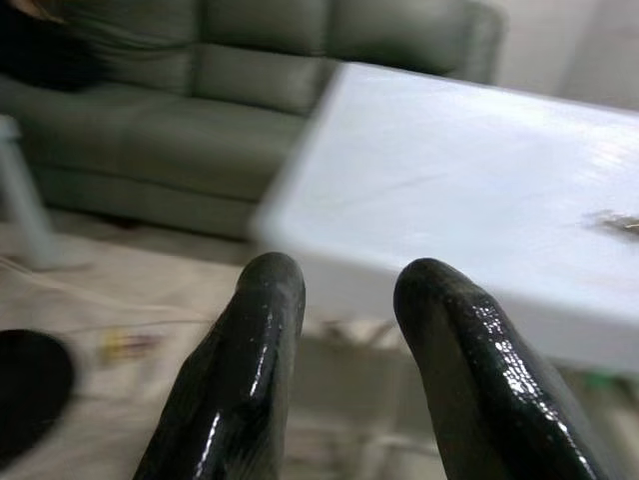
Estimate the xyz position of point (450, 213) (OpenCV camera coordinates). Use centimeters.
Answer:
(9.3, -1.8, 30.5)

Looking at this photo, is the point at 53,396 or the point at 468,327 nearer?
the point at 468,327

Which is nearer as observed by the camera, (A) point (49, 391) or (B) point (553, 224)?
(B) point (553, 224)

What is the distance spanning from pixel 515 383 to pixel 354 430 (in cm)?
94.4

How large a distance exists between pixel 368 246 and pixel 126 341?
955 mm

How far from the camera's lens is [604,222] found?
33.5 cm

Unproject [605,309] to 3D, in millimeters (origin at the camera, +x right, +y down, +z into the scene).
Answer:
(160, 41, 234)

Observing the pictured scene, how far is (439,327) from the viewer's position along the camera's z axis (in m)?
0.08

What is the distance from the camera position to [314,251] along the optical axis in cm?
23.5

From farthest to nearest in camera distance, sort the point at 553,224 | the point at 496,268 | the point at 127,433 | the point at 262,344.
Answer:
the point at 127,433, the point at 553,224, the point at 496,268, the point at 262,344

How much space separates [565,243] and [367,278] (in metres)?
0.16

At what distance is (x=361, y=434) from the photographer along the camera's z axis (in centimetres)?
89.7

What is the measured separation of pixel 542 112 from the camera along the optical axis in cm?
76.3

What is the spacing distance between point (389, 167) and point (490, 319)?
0.31 meters

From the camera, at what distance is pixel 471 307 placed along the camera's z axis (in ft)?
0.24

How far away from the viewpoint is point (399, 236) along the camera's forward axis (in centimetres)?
26.3

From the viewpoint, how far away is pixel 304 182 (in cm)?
31.3

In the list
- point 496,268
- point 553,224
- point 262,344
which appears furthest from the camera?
point 553,224

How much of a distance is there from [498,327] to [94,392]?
3.420 ft

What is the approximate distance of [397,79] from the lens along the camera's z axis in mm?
757

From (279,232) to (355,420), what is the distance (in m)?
0.81

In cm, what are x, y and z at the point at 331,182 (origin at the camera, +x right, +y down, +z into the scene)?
(0.4, -4.3, 31.7)
